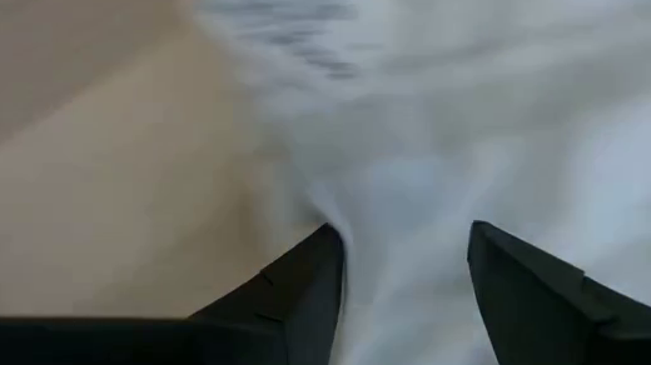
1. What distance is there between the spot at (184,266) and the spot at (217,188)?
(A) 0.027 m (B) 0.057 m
(A) 0.027 m
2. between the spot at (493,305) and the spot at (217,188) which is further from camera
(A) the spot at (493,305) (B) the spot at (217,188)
(B) the spot at (217,188)
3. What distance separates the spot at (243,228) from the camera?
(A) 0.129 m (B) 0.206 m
(A) 0.129 m
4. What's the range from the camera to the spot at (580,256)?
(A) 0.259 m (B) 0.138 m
(B) 0.138 m
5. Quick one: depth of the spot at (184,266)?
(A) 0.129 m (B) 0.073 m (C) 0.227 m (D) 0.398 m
(A) 0.129 m
